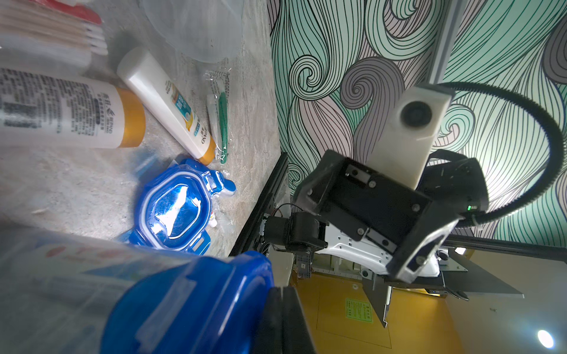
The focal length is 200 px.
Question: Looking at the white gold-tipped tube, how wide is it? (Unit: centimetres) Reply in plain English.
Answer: Edge to edge, the white gold-tipped tube spans 3.1 cm.

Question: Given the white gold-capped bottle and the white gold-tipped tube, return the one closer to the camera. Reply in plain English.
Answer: Of the two, the white gold-capped bottle and the white gold-tipped tube, the one nearest the camera is the white gold-capped bottle.

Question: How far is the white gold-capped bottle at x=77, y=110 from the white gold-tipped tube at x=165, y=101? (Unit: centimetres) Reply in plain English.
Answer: In the real scene, the white gold-capped bottle and the white gold-tipped tube are separated by 6.7 cm, point to point.

